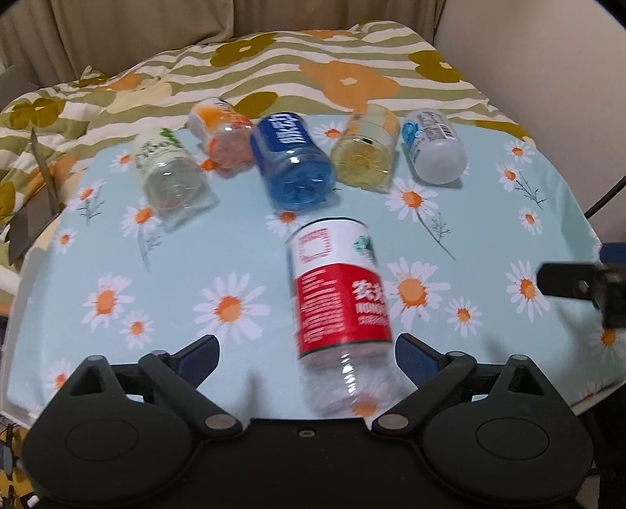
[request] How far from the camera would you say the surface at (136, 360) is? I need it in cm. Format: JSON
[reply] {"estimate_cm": 20.8}
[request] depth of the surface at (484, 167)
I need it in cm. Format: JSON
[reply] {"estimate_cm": 30.5}
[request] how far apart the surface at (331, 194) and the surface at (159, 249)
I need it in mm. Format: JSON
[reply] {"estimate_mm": 177}
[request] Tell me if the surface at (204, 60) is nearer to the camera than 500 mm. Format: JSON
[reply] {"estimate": false}
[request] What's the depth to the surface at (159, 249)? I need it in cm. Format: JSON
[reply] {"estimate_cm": 25.6}
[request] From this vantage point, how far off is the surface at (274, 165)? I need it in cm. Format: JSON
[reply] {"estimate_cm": 22.8}
